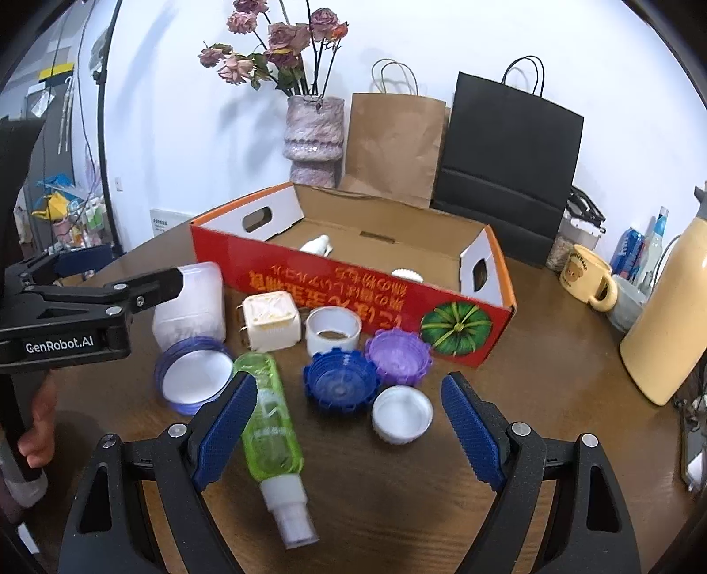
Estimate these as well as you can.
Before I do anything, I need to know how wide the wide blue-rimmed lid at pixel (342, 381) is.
About 5.2 cm.

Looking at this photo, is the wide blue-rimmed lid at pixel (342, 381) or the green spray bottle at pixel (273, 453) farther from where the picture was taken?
The wide blue-rimmed lid.

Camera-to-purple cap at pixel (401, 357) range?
About 20.3 cm.

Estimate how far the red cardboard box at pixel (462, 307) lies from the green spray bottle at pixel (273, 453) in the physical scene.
About 16.3 cm.

